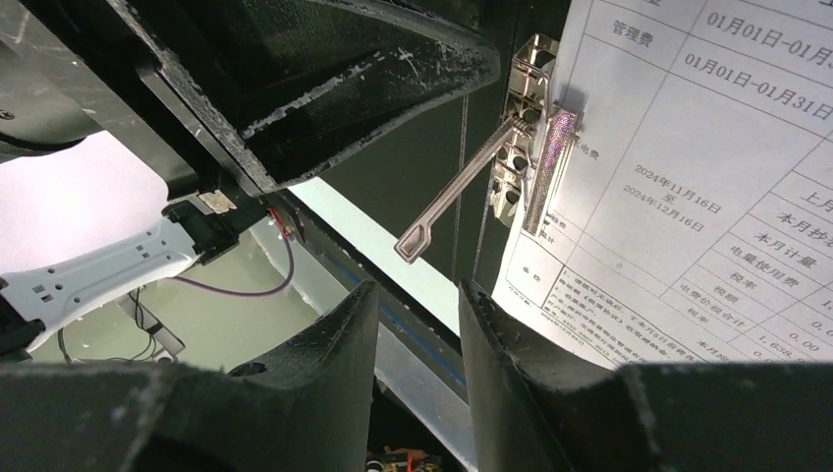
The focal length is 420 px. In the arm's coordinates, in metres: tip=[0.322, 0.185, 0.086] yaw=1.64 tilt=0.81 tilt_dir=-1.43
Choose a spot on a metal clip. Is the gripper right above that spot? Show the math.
Metal clip: pixel (530, 139)
Spot straight below the gripper: (534, 189)
Error right in the picture ≈ -0.007 m
Error up in the picture ≈ 0.024 m
Picture right, in the arm's axes = (cos(yaw), sin(yaw)) = (cos(1.64), sin(1.64)) = (-0.069, 0.998)
Picture up, in the arm's axes = (-sin(yaw), cos(yaw)) = (-0.998, -0.069)
Move = error right × picture right + error up × picture up = -0.007 × (-0.069, 0.998) + 0.024 × (-0.998, -0.069) = (-0.023, -0.009) m
Goal = tip + move = (0.322, 0.185) + (-0.023, -0.009) = (0.299, 0.176) m
Distance to move = √((-0.023)² + (-0.009)²) = 0.025 m
Lined up (within 0.02 m)? 0.025 ≥ 0.02, so no
